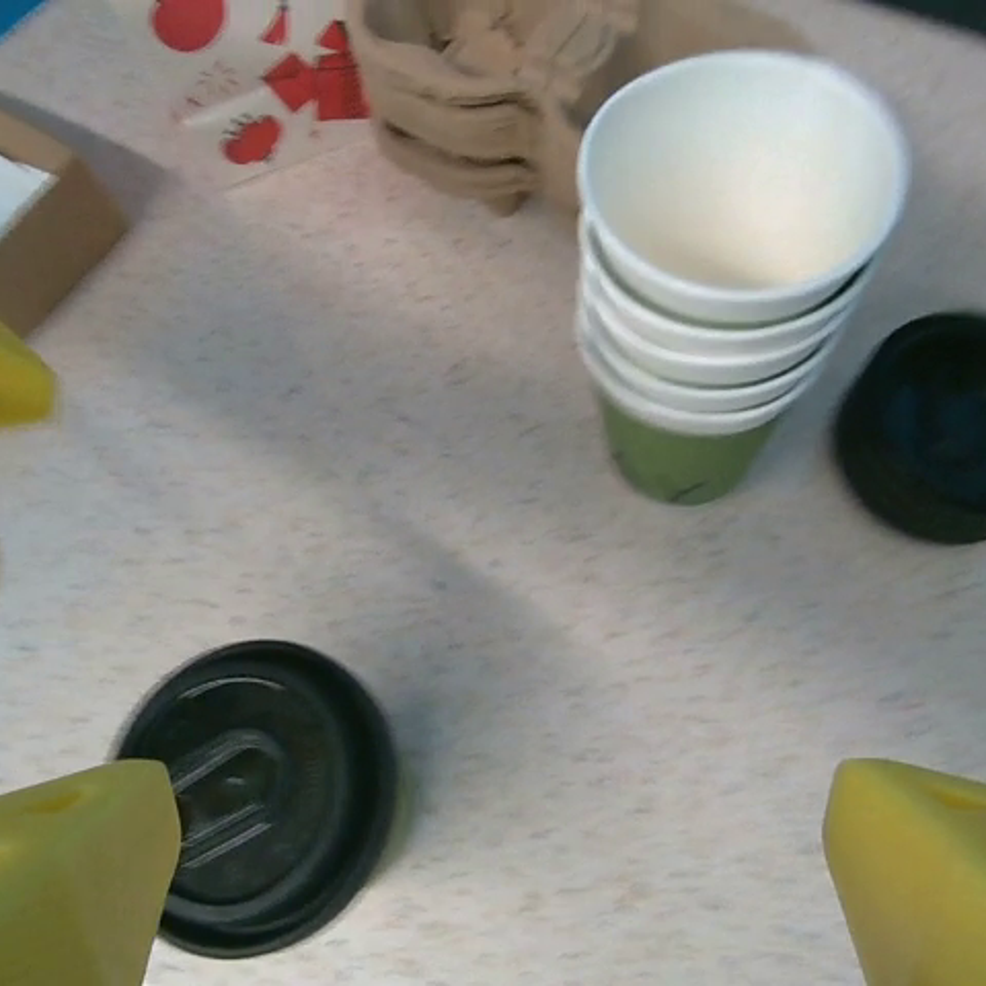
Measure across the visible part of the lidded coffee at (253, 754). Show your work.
Real size ≈ 8.4 cm
Endpoints: (225, 648), (303, 938)
Size in pixels = √((303 - 225)² + (938 - 648)²) = 300 px
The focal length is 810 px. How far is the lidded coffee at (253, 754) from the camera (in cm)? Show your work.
Depth = focal length × real size / size in pixels = 810 × 8.4 / 300 = 22.7 cm
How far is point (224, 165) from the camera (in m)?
0.474
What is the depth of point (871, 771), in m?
0.084
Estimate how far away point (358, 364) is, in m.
0.425
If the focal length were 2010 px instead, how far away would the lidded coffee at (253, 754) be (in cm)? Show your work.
Depth = focal length × real size / size in pixels = 2010 × 8.4 / 300 = 56.3 cm
